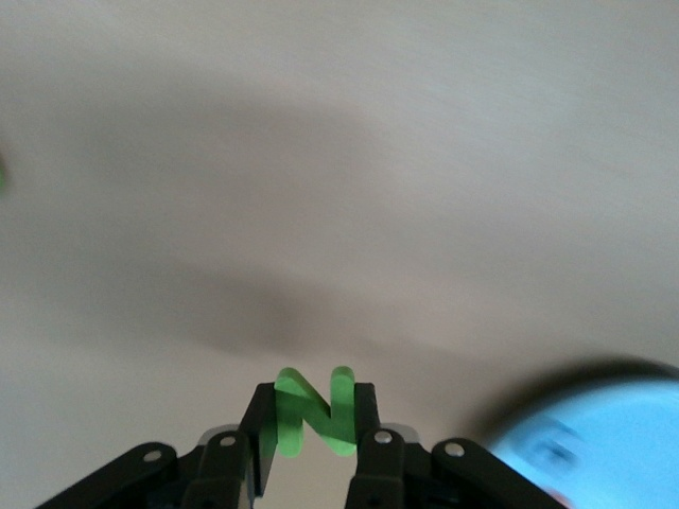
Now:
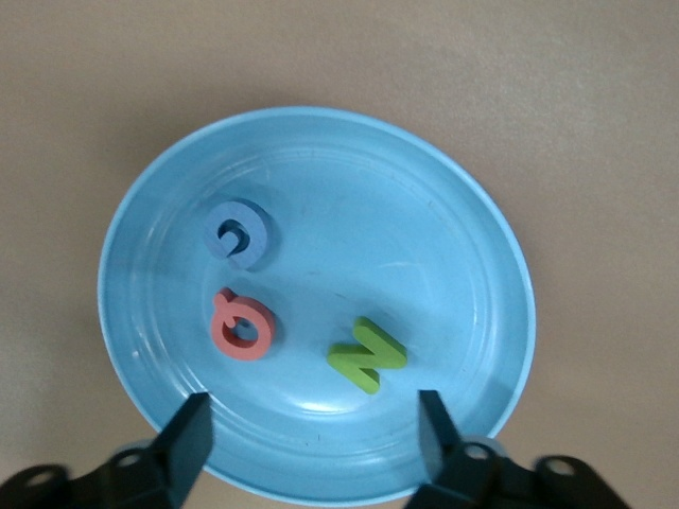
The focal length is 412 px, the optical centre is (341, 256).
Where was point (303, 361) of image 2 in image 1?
out of view
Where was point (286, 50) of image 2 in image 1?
[607, 320]
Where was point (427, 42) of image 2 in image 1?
out of view
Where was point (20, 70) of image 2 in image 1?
[377, 352]
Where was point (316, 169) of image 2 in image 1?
[625, 400]
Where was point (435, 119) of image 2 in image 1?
out of view
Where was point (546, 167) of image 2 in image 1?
out of view
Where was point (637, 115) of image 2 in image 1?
out of view
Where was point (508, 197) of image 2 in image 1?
out of view
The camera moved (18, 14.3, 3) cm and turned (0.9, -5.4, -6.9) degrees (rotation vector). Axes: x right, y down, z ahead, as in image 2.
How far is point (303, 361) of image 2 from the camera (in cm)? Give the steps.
Same point in image 1: out of view, so can't triangulate
Depth by eye ≈ 21.2 cm
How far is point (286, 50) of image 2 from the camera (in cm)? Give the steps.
Same point in image 1: (607, 320)
Lens distortion: small
Corrected for the turn = (607, 320) rotated by (-0.9, 5.4, 6.9) degrees = (656, 368)
Disparity in x = 656 - 286 = 370 px
Pixels from centre = 656 - 341 = 315 px
Depth = (focal length · move right - pixels from centre · move ahead) / disparity = (412 · 18 - 315 · 3) / 370 = (7416 - 945) / 370 = 6471 / 370 = 17.5 cm
